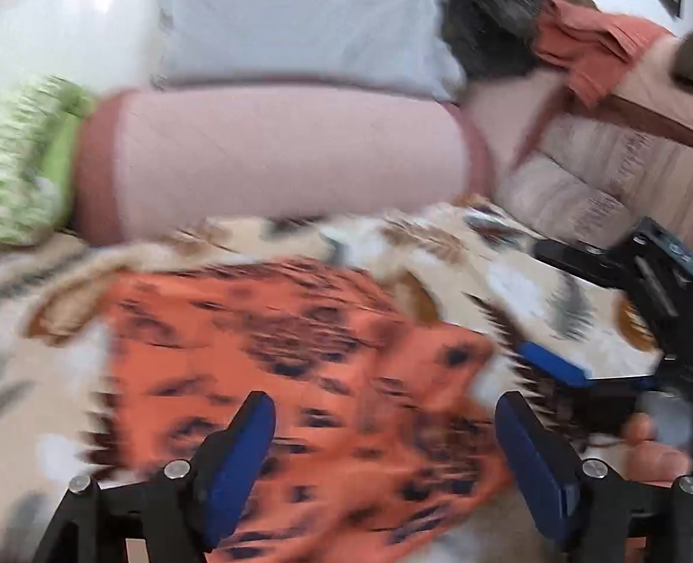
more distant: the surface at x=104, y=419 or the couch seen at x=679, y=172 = The couch seen at x=679, y=172
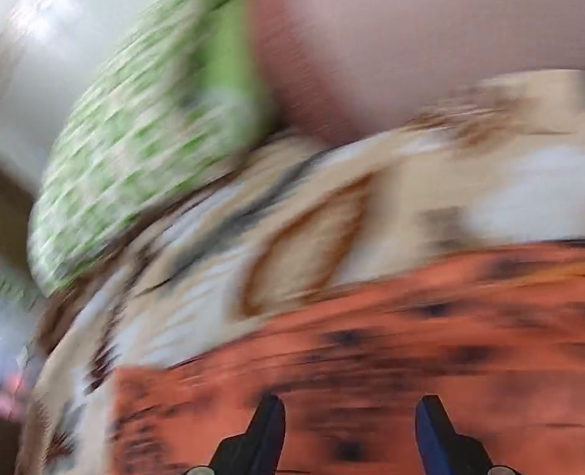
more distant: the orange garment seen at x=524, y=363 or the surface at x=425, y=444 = The orange garment seen at x=524, y=363
